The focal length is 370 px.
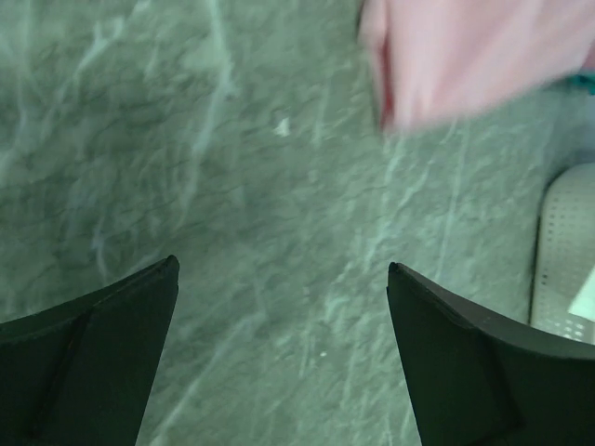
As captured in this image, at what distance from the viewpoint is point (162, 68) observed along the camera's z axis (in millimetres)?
159

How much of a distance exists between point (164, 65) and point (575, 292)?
0.552m

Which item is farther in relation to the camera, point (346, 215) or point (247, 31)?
point (346, 215)

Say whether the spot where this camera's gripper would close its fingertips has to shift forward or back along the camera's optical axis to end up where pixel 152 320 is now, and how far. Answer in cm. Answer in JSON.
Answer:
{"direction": "back", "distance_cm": 2.7}

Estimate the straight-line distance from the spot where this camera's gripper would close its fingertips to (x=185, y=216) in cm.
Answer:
6.0

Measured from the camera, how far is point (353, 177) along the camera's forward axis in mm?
250

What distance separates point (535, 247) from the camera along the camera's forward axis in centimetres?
51.7

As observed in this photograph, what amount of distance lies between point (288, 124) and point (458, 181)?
0.210 m

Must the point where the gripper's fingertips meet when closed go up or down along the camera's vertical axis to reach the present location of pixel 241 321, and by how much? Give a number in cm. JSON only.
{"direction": "down", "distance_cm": 3.8}

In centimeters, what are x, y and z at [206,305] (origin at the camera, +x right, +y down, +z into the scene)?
(-4.8, 4.3, 19.4)

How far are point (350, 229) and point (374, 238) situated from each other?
0.028 metres

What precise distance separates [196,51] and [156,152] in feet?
0.167

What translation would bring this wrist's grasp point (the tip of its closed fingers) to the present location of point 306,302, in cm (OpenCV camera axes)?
(1.3, 3.3, 9.1)

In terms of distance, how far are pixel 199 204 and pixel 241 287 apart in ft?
0.178

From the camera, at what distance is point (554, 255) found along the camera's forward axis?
1.611 ft

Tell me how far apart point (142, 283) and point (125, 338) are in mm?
18

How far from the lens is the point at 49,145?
13.8 centimetres

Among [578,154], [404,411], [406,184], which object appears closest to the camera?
[406,184]

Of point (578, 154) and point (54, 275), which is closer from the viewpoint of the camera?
point (54, 275)

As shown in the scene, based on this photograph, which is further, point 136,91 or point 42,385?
point 136,91

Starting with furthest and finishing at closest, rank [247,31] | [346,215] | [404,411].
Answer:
[404,411], [346,215], [247,31]

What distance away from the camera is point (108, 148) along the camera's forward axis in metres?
0.151

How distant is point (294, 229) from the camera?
0.224 m

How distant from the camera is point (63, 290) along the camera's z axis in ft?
0.490

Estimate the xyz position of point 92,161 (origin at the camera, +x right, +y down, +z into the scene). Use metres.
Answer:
(-0.084, -0.026, 0.148)

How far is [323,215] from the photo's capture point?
0.238 m

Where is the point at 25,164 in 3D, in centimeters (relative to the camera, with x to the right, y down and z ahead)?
(-10.1, -2.3, 13.5)
